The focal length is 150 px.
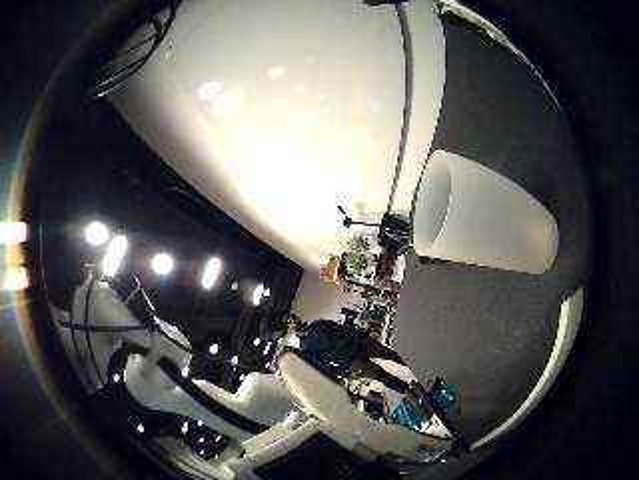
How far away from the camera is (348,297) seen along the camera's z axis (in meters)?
5.992

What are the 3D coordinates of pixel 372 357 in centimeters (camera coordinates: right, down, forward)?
(61.3, 137.2, 141.8)

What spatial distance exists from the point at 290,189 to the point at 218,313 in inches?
149.02

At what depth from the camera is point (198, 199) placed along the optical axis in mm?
2205

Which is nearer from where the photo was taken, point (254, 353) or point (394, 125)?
point (394, 125)

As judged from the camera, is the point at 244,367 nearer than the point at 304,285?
Yes

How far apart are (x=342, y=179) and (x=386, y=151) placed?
1.276ft

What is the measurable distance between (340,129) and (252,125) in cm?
55.2

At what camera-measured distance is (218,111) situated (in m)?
0.692

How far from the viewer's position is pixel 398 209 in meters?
1.152

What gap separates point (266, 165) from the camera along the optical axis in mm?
1143

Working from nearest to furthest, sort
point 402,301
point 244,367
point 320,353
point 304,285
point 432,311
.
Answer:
1. point 432,311
2. point 402,301
3. point 320,353
4. point 244,367
5. point 304,285

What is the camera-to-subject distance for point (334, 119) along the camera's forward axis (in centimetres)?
64.7

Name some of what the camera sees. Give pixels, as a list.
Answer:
- white cup (486, 213)

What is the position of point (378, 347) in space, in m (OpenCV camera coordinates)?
(0.692, 1.278, 1.476)

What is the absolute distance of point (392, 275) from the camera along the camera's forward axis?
1433mm

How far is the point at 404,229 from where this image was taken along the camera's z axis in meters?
1.245

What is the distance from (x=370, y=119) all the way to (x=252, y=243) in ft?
13.453
